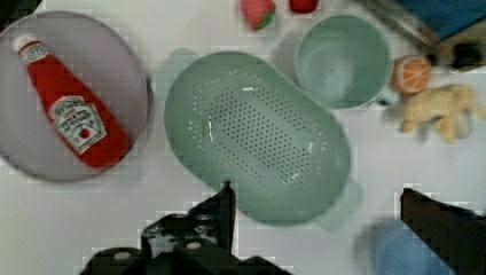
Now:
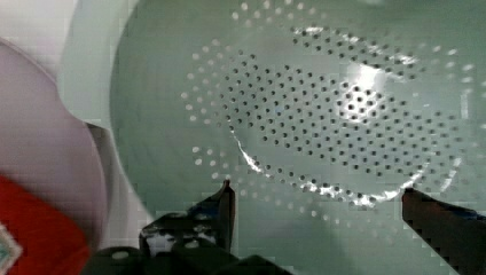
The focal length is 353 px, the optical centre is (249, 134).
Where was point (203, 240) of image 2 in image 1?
on the gripper
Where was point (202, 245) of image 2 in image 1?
on the gripper
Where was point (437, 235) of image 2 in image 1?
on the gripper
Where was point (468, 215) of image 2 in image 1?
on the gripper
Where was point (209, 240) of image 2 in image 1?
on the gripper
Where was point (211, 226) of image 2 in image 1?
on the gripper
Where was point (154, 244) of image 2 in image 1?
on the gripper
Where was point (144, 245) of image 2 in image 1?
on the gripper
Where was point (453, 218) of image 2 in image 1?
on the gripper
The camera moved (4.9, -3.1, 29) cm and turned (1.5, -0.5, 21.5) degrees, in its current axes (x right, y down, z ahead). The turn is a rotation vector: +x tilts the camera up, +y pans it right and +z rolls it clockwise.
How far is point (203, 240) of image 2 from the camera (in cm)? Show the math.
Match in image 1: it moves with the camera, so can't triangulate
Estimated depth ~ 10.4 cm
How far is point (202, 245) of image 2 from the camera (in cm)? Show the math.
Match in image 1: it moves with the camera, so can't triangulate
Estimated depth ~ 10.1 cm
